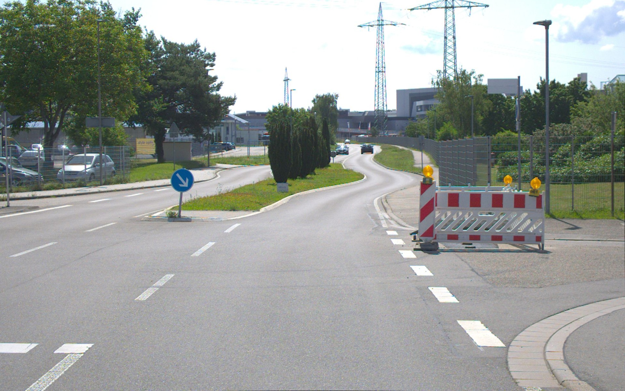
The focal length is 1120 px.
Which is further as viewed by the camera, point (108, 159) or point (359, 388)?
point (108, 159)

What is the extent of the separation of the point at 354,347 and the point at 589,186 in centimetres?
2847

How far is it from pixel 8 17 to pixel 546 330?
202 ft

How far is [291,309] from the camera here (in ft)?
39.5

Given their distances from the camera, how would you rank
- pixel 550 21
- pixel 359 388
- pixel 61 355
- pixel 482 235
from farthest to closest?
1. pixel 550 21
2. pixel 482 235
3. pixel 61 355
4. pixel 359 388

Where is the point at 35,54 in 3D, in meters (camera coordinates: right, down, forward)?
(-16.50, -8.17, 67.06)

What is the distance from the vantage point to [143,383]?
7.93 metres

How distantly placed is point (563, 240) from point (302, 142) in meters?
39.8

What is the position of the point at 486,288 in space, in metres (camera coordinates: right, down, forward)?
(2.22, 1.21, 14.04)

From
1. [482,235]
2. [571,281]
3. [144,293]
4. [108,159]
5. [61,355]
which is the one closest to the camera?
[61,355]

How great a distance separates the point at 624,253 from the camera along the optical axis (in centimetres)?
1939

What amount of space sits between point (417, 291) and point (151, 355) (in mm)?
5291

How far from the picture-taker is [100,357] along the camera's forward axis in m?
8.93

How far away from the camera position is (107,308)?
11.7 m

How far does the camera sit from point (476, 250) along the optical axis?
20.2 m

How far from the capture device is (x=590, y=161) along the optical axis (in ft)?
130

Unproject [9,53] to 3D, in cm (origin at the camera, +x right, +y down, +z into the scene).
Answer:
(-1836, -839, 6815)

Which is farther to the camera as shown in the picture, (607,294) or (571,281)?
(571,281)

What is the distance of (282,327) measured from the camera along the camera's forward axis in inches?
419

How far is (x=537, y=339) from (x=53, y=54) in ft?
194

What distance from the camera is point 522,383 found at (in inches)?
314

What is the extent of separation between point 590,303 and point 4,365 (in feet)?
22.8

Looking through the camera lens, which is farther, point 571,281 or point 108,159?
point 108,159
